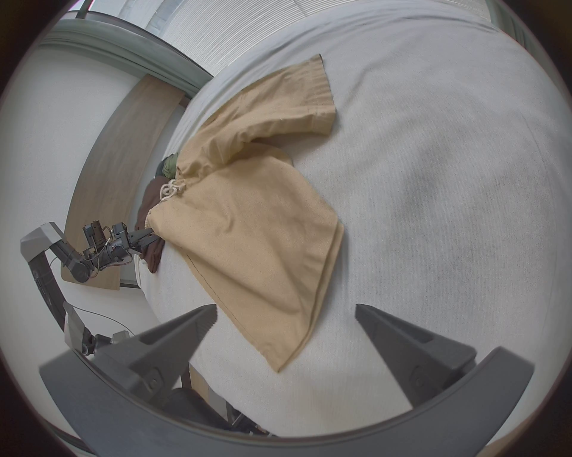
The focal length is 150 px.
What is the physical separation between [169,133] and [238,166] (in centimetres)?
115.1

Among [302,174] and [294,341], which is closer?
[294,341]

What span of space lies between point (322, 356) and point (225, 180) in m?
0.257

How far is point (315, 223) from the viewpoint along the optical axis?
135 mm

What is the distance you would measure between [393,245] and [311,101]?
0.195 m

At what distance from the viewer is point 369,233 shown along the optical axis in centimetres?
11.1

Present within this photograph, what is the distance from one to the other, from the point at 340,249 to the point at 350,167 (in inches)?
2.93

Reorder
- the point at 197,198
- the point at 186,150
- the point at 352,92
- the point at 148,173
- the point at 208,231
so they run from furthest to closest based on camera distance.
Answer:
the point at 148,173 > the point at 186,150 > the point at 197,198 > the point at 208,231 > the point at 352,92

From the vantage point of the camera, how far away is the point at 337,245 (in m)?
0.121

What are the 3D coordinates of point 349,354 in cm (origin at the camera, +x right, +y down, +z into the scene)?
(5.2, 10.1, 9.6)

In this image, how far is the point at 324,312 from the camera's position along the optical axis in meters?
0.118

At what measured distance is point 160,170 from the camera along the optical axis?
19.01 inches

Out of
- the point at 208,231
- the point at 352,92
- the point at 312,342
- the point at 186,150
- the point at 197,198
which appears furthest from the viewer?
the point at 186,150

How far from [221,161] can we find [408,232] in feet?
0.868

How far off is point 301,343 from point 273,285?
0.062m

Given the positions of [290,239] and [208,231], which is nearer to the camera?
[290,239]

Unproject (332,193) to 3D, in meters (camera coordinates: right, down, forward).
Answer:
(0.043, -0.032, 0.136)

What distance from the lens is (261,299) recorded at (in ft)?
0.517

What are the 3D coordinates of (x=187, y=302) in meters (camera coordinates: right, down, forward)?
(-0.188, 0.143, 0.249)

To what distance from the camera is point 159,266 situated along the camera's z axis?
389 millimetres

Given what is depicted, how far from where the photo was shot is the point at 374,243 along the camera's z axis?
10.7 cm

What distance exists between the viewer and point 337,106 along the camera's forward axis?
5.84 inches

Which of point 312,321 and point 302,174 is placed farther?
point 302,174
